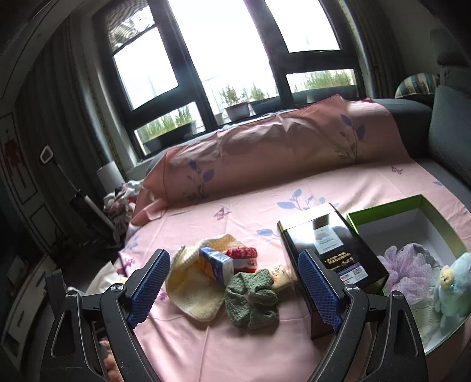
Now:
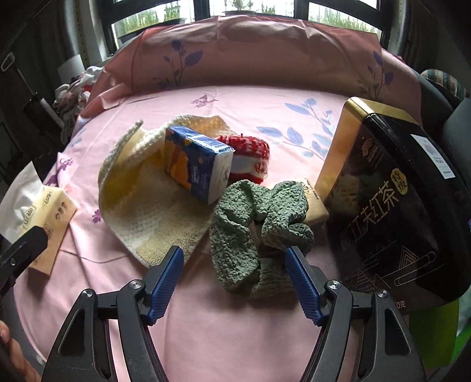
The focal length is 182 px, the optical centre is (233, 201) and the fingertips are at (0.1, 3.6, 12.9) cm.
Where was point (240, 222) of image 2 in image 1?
[238, 292]
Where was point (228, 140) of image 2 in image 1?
[232, 251]
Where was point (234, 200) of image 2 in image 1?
[235, 283]
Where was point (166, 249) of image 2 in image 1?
[205, 309]
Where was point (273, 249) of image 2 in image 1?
[256, 304]
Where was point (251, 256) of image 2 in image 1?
[245, 308]
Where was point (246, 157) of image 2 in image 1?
[242, 259]
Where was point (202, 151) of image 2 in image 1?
[217, 262]
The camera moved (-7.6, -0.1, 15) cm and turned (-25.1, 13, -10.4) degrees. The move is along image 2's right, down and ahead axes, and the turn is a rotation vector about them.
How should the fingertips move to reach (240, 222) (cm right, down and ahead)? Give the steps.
In image 1: (238, 292)
Lens distortion: small
With the camera's turn undone = (238, 292) rotated by (25.1, -13, 10.4) degrees = (189, 203)
Shift in x = 189 - 240 = -51 px
Pixels from centre = 189 - 233 = -44 px
Depth = (focal length * move right - pixels from centre * move ahead) / shift = (182 * (-7.6) - (-44) * 15) / (-51) = (-1383.2 - (-660)) / (-51) = -723.2 / (-51) = 14.2 cm
Right of the camera = (x - centre x) * depth / focal length = (240 - 233) * 14.2 / 182 = 0.5 cm
Down from the camera = (y - centre y) * depth / focal length = (222 - 201) * 14.2 / 182 = 1.6 cm
From the fingertips = (right, down, depth) - fingertips = (0.5, 1.6, 14.2) - (0.1, 3.6, 12.9) = (0.4, -2.0, 1.3) cm
Between the fingers? no
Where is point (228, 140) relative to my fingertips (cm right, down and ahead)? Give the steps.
In image 1: (232, 251)
Lens distortion: small
With the camera's turn undone = (232, 251) rotated by (25.1, -13, 10.4) degrees = (188, 165)
Shift in x = 188 - 228 = -40 px
Pixels from centre = 188 - 233 = -45 px
Depth = (focal length * move right - pixels from centre * move ahead) / shift = (182 * (-7.6) - (-45) * 15) / (-40) = (-1383.2 - (-675)) / (-40) = -708.2 / (-40) = 17.7 cm
Right of the camera ≈ -0.5 cm
Down from the camera ≈ -6.2 cm
From the fingertips = (right, down, depth) - fingertips = (-0.5, -6.2, 17.7) - (0.1, 3.6, 12.9) = (-0.6, -9.8, 4.8) cm
Between the fingers? no
